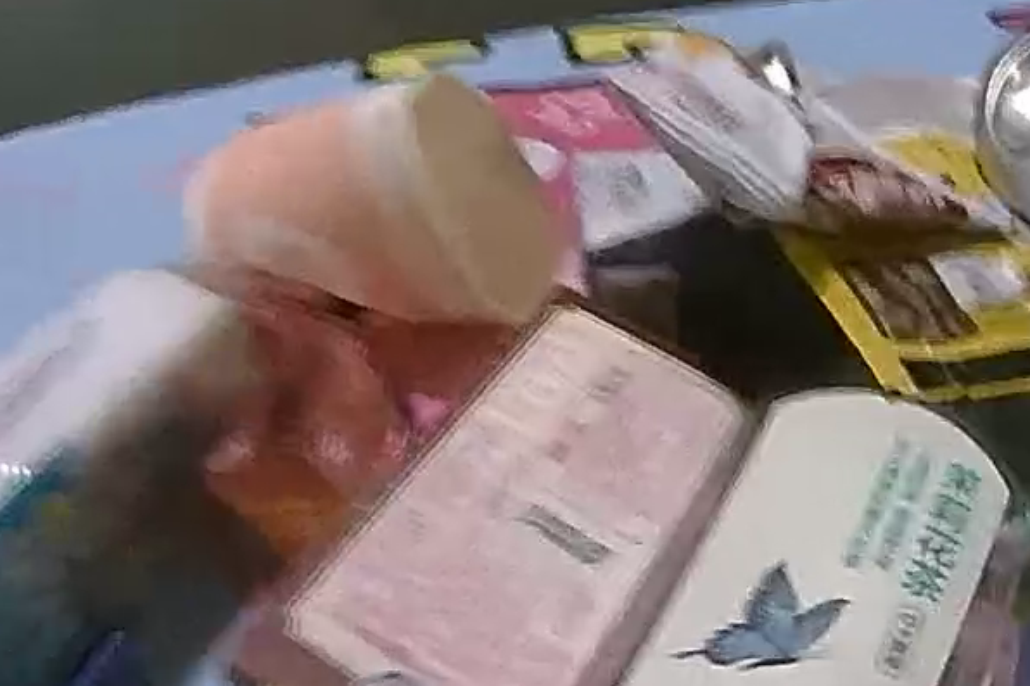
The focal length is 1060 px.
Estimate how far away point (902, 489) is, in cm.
16.0
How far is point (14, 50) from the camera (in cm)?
63.5
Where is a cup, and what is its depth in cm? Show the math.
Pixel: (398, 199)
Edge pixels: (371, 310), (379, 87)
Span in pixels = sqrt((379 - 371)^2 + (310 - 87)^2) = 223 px
Real span ≈ 5.0 cm
Distance from the camera = focal length * real span / span in pixels = 1060 * 5.0 / 223 = 23.8 cm
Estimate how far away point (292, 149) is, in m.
0.234
